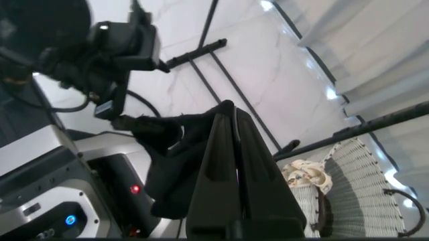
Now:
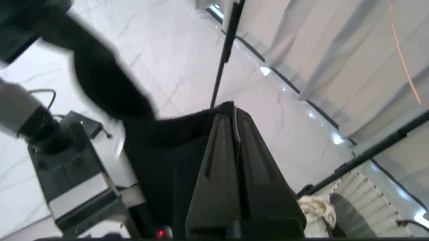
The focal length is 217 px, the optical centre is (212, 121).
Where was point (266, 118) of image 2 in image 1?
[261, 64]
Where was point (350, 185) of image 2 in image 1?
[344, 148]
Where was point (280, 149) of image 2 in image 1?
[271, 100]
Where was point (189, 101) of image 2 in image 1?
[174, 34]
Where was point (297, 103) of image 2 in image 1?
[296, 49]
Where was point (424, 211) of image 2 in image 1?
[395, 171]
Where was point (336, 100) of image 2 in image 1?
[340, 51]
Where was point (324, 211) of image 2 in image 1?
[322, 181]
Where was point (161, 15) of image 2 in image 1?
out of view
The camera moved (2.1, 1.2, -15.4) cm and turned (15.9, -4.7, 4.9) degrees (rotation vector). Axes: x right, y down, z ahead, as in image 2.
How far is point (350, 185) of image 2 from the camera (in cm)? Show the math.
In image 1: (344, 148)
Lens distortion: small
Without the rotation = (344, 148) rotated by (-15.9, 4.7, -4.9) degrees = (386, 202)
Parallax in x = 386 − 350 = 36 px
Pixels from centre = 386 − 212 = 174 px
Depth = (focal length × move right − pixels from centre × move ahead) / parallax = (217 × 2.1 − 174 × (-15.4)) / 36 = (455.7 − (-2679.6)) / 36 = 3135.3 / 36 = 87.1 cm
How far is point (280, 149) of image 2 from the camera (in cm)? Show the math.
In image 1: (271, 100)
Lens distortion: small
Without the rotation = (271, 100) rotated by (-15.9, 4.7, -4.9) degrees = (292, 155)
Parallax in x = 292 − 280 = 12 px
Pixels from centre = 292 − 212 = 80 px
Depth = (focal length × move right − pixels from centre × move ahead) / parallax = (217 × 2.1 − 80 × (-15.4)) / 12 = (455.7 − (-1232)) / 12 = 1687.7 / 12 = 140.6 cm
